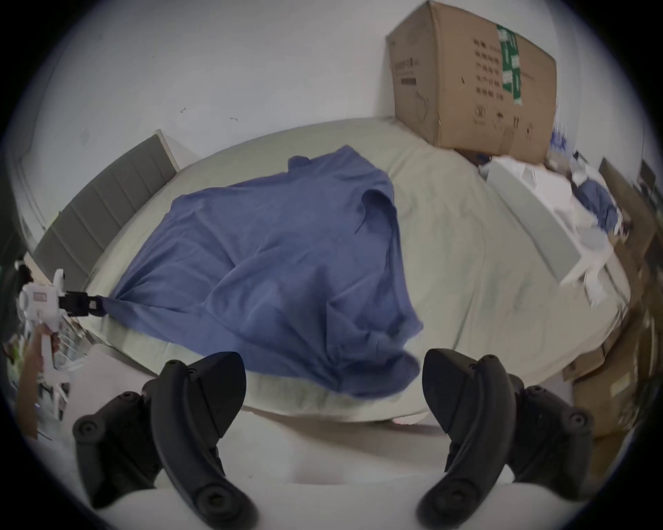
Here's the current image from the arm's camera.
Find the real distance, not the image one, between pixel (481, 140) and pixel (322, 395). About 75.8 centimeters, straight-line.
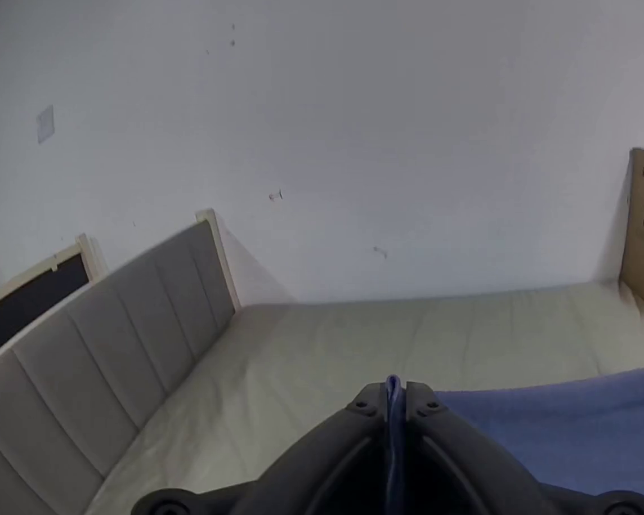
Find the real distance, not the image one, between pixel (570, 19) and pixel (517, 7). About 18.8 centimeters, straight-line.
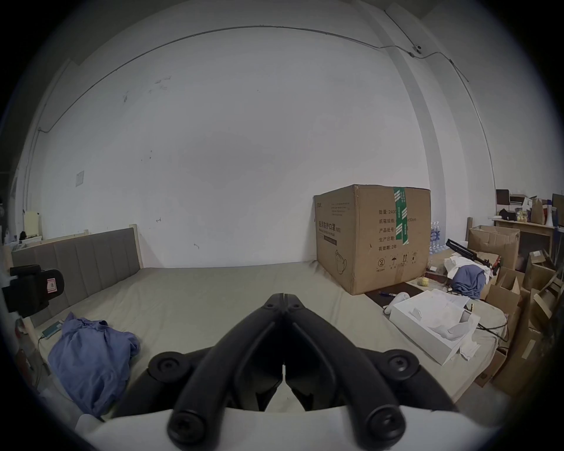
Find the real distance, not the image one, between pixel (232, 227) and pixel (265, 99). About 108.8 centimeters, straight-line.
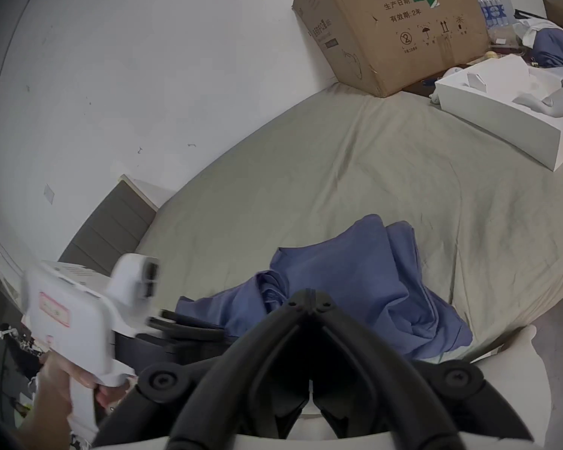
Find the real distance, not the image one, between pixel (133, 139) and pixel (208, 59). About 71.6 centimeters, straight-line.
